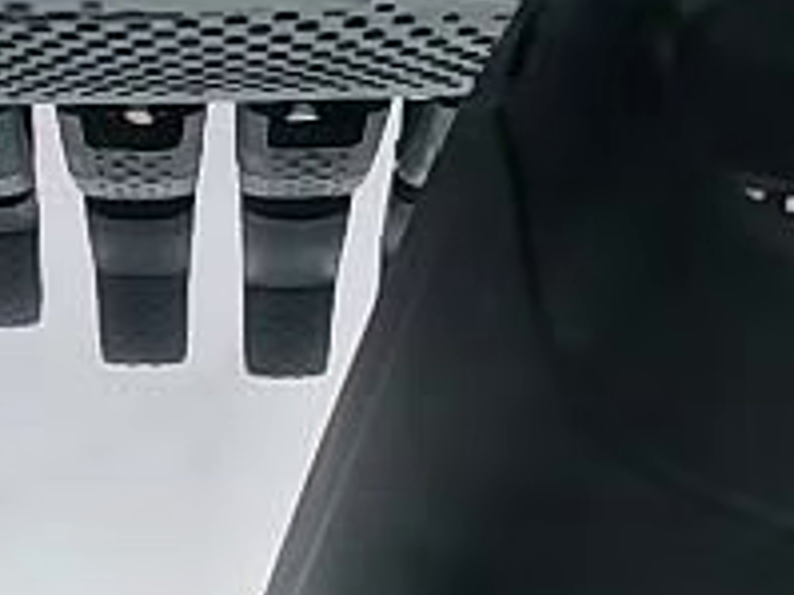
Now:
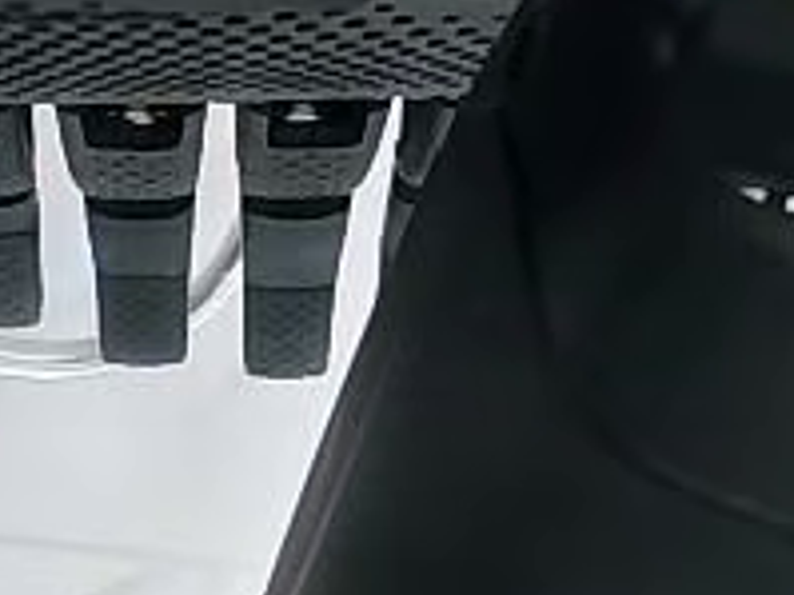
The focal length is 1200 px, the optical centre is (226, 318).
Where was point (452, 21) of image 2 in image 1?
on the gripper
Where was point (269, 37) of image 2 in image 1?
on the gripper
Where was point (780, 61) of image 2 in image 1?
on the gripper
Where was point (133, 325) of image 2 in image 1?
on the gripper
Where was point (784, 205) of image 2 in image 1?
on the gripper
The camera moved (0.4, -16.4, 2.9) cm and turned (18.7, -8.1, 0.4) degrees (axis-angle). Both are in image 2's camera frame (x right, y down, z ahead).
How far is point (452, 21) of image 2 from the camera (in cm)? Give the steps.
Same point in image 1: it moves with the camera, so can't triangulate
Estimated depth ≈ 9.7 cm
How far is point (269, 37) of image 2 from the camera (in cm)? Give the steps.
Same point in image 1: it moves with the camera, so can't triangulate
Estimated depth ≈ 10.0 cm
